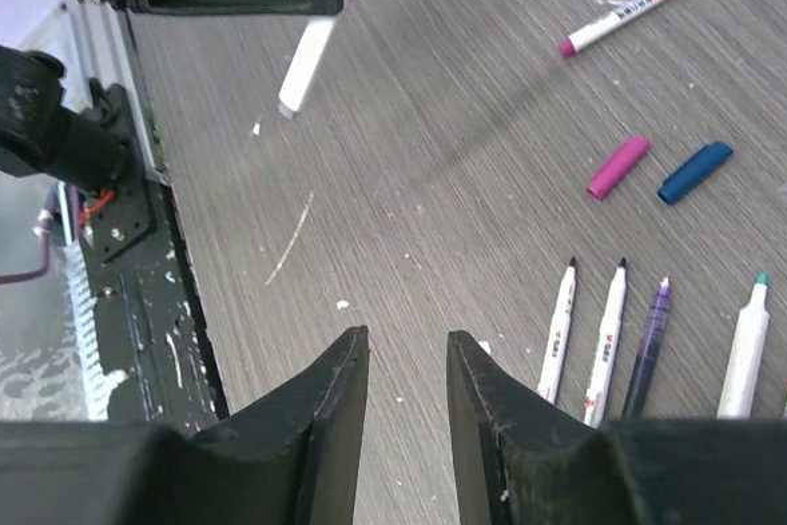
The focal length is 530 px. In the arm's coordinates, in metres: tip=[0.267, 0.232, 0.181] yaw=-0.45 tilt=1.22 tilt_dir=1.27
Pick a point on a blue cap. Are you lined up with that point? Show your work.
Blue cap: pixel (695, 171)
Going straight down, the gripper lands at: (521, 395)
Error right in the picture: about 0.105 m
Error up in the picture: about 0.114 m
Picture right, in the arm's axes = (cos(yaw), sin(yaw)) = (cos(-0.45), sin(-0.45)) = (0.900, -0.435)
Picture up, in the arm's axes = (-sin(yaw), cos(yaw)) = (0.435, 0.900)
Move = error right * picture right + error up * picture up = 0.105 * (0.900, -0.435) + 0.114 * (0.435, 0.900) = (0.144, 0.057) m
Target = tip + move = (0.267, 0.232) + (0.144, 0.057) = (0.411, 0.289) m
Distance to move = sqrt(0.144^2 + 0.057^2) = 0.155 m
Lined up (within 0.02 m)? 0.155 >= 0.02, so no
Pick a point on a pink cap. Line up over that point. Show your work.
Pink cap: pixel (619, 166)
Going straight down, the gripper lands at: (521, 395)
Error right in the picture: about 0.067 m
Error up in the picture: about 0.126 m
Picture right, in the arm's axes = (cos(yaw), sin(yaw)) = (cos(-0.45), sin(-0.45)) = (0.900, -0.435)
Picture up, in the arm's axes = (-sin(yaw), cos(yaw)) = (0.435, 0.900)
Move = error right * picture right + error up * picture up = 0.067 * (0.900, -0.435) + 0.126 * (0.435, 0.900) = (0.115, 0.084) m
Target = tip + move = (0.267, 0.232) + (0.115, 0.084) = (0.382, 0.316) m
Distance to move = sqrt(0.115^2 + 0.084^2) = 0.142 m
Lined up before the move (within 0.02 m)? 0.142 >= 0.02, so no
